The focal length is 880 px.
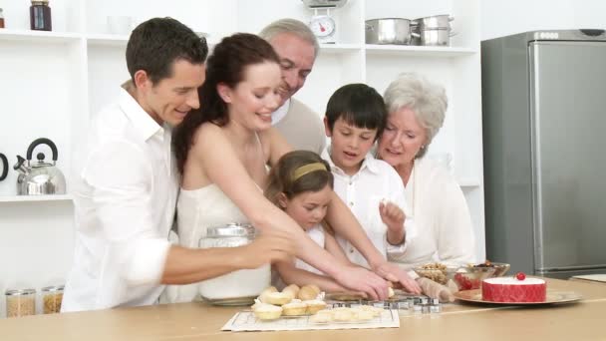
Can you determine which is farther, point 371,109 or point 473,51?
point 473,51

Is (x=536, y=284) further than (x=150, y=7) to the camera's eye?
No

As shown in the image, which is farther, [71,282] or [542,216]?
[542,216]

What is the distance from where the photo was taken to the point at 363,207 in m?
2.66

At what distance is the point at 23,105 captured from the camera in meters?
3.98

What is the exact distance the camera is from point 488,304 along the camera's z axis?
6.51ft

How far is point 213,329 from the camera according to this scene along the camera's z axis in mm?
1737

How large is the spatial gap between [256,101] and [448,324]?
0.78 m

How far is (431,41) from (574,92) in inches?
30.0

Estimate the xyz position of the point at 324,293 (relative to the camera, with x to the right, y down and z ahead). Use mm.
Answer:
(50, 289, 2070)

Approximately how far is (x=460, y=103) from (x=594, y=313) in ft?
9.84

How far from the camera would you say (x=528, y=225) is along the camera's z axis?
432 centimetres

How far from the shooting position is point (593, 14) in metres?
5.02

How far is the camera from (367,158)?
2.68 metres

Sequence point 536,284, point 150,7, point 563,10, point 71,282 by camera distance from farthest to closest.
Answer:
point 563,10 > point 150,7 > point 71,282 > point 536,284

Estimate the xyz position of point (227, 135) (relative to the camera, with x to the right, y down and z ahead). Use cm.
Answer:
(-19, -9, 225)

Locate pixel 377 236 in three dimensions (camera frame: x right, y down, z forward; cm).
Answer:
(22, 20, 263)

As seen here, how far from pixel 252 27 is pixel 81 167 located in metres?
2.41

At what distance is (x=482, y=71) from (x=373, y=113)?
92.0 inches

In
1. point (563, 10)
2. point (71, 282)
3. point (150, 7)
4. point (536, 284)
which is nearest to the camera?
point (536, 284)

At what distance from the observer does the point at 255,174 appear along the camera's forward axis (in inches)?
94.2

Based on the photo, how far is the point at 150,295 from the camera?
2.19m

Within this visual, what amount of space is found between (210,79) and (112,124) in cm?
32
